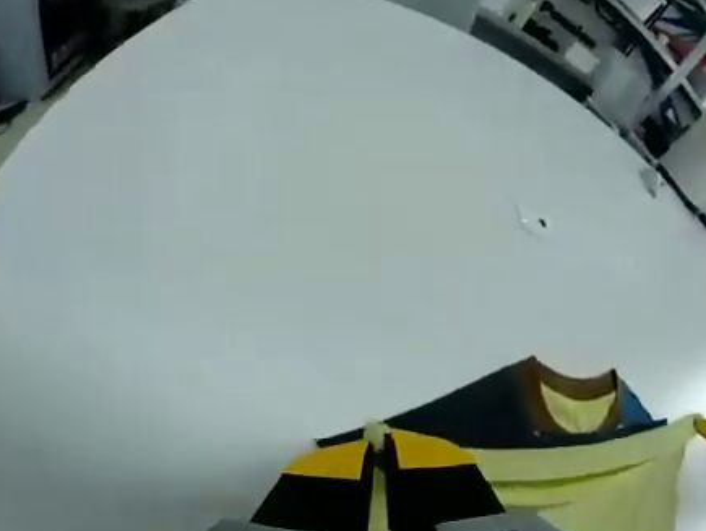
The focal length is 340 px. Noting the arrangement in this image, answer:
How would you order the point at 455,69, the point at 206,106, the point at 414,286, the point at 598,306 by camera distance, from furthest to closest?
the point at 455,69 → the point at 598,306 → the point at 206,106 → the point at 414,286

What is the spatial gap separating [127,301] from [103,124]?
163mm

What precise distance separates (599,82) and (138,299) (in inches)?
86.21

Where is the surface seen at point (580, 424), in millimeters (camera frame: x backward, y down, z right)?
(-192, 115, 167)

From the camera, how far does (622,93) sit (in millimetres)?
1338

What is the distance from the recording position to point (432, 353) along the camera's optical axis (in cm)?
19.3

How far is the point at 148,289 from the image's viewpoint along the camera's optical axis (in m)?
0.160

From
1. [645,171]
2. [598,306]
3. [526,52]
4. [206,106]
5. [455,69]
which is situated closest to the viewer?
[206,106]

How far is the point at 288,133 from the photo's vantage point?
251mm

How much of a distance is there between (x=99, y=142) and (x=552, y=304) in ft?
1.248

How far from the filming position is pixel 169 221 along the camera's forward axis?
18.3cm

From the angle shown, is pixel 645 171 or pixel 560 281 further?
pixel 645 171

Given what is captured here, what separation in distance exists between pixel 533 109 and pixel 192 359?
1.972 ft

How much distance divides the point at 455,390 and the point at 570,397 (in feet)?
0.344

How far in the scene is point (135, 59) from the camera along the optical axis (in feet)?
0.839

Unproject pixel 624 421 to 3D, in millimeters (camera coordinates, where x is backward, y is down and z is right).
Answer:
(-206, 132, 236)

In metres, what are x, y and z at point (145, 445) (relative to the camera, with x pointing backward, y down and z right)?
(-0.121, 0.081, -0.097)

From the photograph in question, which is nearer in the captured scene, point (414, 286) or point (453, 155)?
point (414, 286)

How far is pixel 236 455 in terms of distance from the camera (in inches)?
5.28

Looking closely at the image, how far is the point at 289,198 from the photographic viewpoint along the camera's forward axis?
0.716ft

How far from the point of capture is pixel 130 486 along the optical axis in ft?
0.355

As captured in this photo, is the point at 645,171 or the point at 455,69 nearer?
the point at 455,69

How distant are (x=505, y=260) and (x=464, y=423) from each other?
0.138 m
